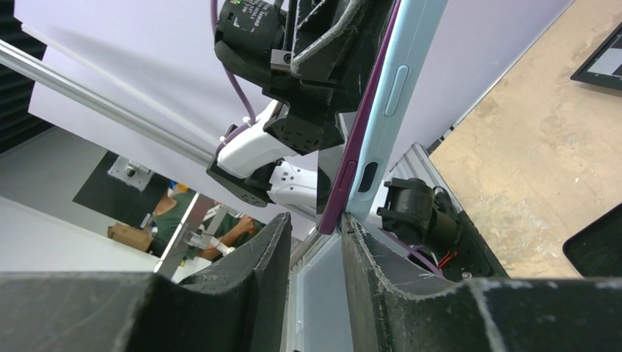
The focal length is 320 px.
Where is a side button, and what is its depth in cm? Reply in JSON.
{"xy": [403, 70], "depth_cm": 9.3}
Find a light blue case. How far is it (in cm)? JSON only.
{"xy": [419, 14], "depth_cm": 8.3}
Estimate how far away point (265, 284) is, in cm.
8.3
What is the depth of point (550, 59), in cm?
53.6
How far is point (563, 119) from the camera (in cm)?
46.1
